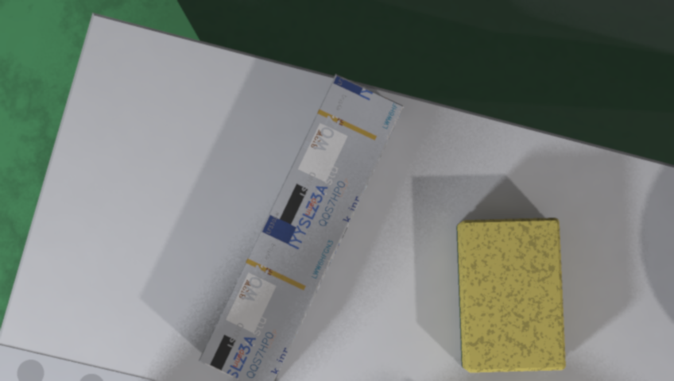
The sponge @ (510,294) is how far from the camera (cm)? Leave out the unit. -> 67.9
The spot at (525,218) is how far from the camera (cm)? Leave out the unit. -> 68.5
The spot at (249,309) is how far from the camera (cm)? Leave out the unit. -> 67.1
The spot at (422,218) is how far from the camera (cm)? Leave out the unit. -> 71.5
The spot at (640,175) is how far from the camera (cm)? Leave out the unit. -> 71.7
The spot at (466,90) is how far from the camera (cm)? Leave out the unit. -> 108.1
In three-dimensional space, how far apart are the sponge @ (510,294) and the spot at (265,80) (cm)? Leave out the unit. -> 20.7
